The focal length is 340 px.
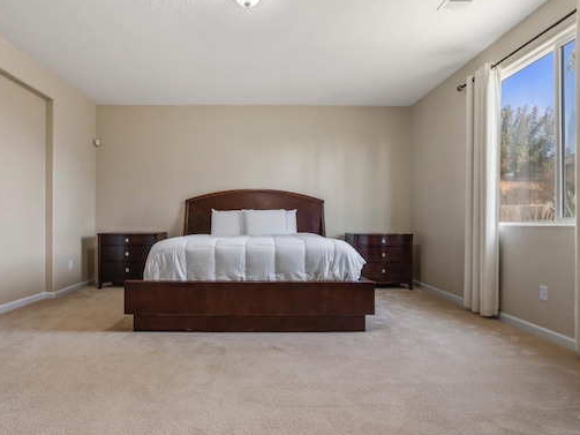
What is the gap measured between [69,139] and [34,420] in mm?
3564

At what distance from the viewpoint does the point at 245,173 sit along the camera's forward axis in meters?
4.73

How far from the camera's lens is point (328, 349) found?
2.26 m

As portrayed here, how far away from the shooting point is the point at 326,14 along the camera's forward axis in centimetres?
267

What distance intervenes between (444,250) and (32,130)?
186 inches

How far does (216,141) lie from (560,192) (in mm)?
3757

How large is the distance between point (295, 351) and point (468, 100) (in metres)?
2.87

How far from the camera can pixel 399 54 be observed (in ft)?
11.2

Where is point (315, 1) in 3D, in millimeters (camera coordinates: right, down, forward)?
(175, -1569, 2508)

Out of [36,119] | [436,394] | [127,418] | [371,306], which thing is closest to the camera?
[127,418]

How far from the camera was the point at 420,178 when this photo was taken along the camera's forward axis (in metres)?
4.68

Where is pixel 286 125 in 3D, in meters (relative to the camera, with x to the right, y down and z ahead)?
(-0.07, -1.30, 4.79)

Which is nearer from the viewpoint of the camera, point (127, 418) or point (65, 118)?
point (127, 418)

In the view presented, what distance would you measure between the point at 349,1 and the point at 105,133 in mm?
3681

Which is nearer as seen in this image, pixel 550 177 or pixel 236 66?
pixel 550 177

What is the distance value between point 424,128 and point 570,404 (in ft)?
11.7

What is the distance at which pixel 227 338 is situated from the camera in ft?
7.89

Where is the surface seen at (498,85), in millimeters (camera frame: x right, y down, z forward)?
(1814, -1150, 3147)

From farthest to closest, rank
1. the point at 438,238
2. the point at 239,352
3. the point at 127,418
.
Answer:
1. the point at 438,238
2. the point at 239,352
3. the point at 127,418

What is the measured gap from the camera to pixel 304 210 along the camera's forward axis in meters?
4.70

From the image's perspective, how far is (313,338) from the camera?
2.46m

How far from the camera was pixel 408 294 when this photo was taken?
410 centimetres

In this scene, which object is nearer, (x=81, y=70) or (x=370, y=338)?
(x=370, y=338)
